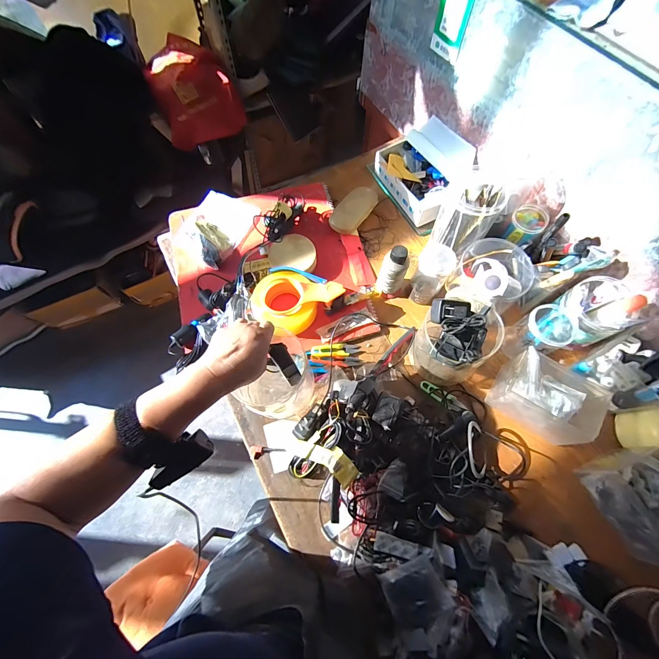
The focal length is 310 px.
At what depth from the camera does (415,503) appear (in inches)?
19.00

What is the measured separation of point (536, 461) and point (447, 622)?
28.6cm

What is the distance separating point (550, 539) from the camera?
48.7cm

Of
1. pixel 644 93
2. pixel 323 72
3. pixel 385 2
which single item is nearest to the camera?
pixel 644 93

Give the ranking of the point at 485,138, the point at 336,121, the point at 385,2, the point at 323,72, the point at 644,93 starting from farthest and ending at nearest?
the point at 336,121 > the point at 323,72 > the point at 385,2 > the point at 485,138 > the point at 644,93

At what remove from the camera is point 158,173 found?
1.198 m

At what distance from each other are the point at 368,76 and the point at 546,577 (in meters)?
1.151

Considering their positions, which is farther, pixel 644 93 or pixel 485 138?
pixel 485 138

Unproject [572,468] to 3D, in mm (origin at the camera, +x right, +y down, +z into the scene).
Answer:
(413, 235, 533)

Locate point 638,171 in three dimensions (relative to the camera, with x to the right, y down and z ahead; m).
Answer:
(0.458, -0.234, 0.466)

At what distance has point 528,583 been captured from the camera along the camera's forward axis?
0.464 metres

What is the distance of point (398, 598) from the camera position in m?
0.431

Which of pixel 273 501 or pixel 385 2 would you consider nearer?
pixel 273 501

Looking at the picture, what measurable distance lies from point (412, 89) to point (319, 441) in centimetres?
83.3

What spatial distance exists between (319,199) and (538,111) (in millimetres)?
445

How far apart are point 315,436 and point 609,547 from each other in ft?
1.582

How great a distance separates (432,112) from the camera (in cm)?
73.7

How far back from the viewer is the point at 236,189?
144.1 centimetres

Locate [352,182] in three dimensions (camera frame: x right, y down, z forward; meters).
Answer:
(0.059, -0.379, 0.806)

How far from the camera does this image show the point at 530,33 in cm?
50.5

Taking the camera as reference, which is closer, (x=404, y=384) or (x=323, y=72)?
(x=404, y=384)

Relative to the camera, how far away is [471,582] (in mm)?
435

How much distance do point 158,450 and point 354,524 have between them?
320 mm
